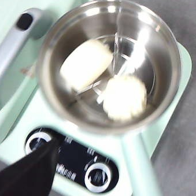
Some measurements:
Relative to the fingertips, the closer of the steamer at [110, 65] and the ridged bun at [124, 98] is the ridged bun.
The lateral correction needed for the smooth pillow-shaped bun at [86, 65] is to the left.
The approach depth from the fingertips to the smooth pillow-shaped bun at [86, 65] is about 7 inches.
